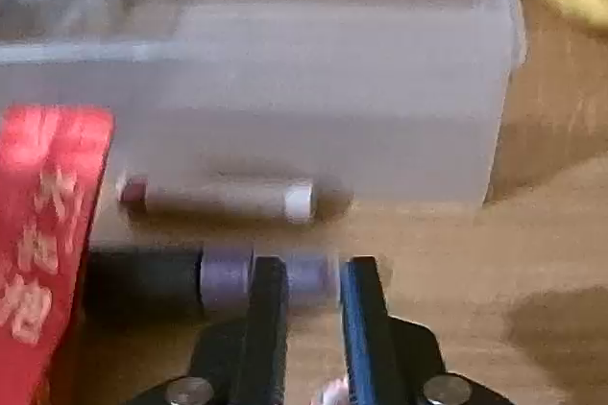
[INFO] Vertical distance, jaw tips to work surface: 0.066 metres
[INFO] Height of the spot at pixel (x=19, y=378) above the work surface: 0.034 metres
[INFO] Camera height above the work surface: 0.178 metres
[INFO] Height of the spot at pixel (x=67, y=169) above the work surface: 0.059 metres
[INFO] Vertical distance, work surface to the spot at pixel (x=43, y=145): 0.061 metres
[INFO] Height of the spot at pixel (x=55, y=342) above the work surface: 0.036 metres
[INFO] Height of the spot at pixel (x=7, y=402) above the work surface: 0.032 metres
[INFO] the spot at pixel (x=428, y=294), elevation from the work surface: 0.000 metres
